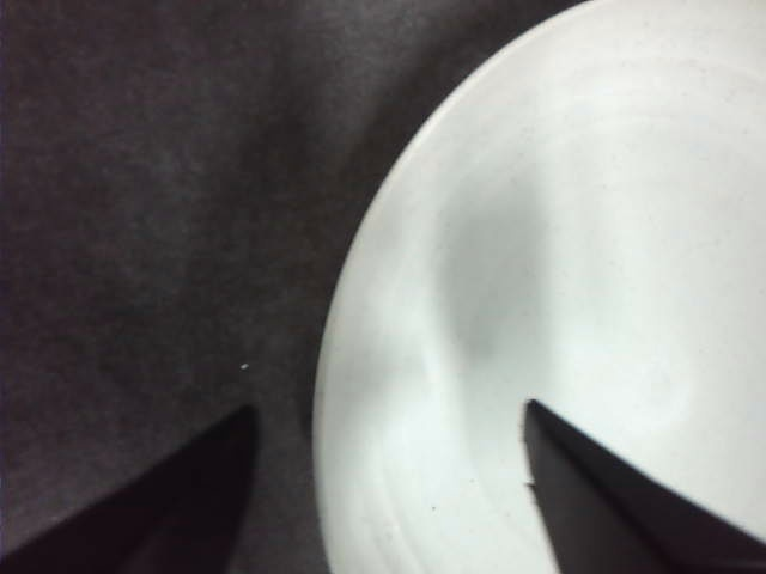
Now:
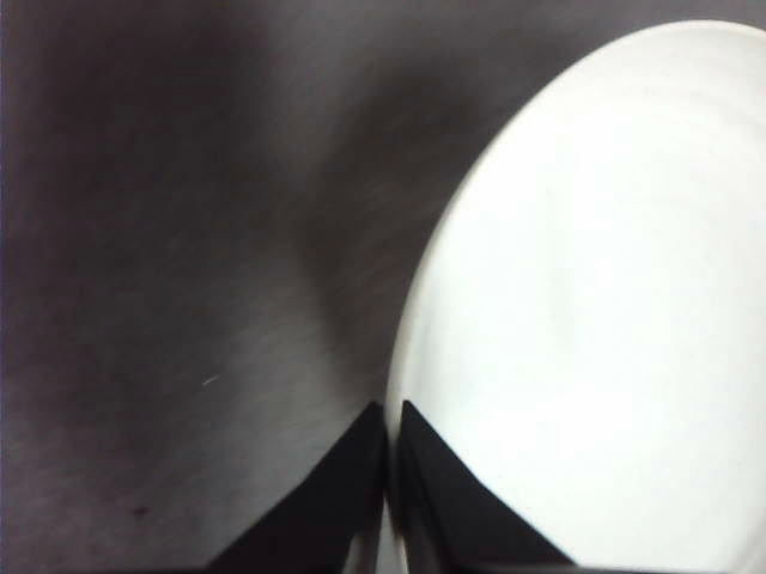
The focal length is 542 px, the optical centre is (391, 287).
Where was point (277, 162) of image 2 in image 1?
[312, 37]
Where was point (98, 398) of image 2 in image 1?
[83, 405]
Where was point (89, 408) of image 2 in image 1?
[71, 419]
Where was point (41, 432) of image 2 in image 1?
[9, 455]
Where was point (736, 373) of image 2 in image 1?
out of view
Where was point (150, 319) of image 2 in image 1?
[144, 289]
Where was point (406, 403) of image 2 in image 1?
on the gripper
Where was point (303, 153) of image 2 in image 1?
[351, 21]
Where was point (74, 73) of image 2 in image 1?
out of view
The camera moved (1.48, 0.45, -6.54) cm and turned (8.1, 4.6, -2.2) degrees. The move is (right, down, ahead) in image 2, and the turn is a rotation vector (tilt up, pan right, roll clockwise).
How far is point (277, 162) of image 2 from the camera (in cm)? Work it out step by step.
Match in image 1: (312, 37)
Lens distortion: small
With the camera's turn undone = (312, 37) rotated by (-8.1, -4.6, 2.2) degrees = (280, 119)
Shift in y = 119 - 162 = -43 px
Pixels from centre = 119 - 287 = -168 px
Depth = (focal length × move down - pixels from centre × move ahead) / shift = (542 × 0.45 - (-168) × (-6.54)) / (-43) = (243.9 - 1098.72) / (-43) = -854.82 / (-43) = 19.9 cm
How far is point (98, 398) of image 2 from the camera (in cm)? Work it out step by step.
Match in image 1: (83, 405)
Lens distortion: small
With the camera's turn undone = (83, 405) rotated by (-8.1, -4.6, 2.2) degrees = (1, 483)
Shift in x = 1 - 98 = -97 px
Pixels from centre = 1 - 391 = -390 px
Depth = (focal length × move right - pixels from centre × move ahead) / shift = (542 × 1.48 - (-390) × (-6.54)) / (-97) = (802.16 - 2550.6) / (-97) = -1748.44 / (-97) = 18.0 cm
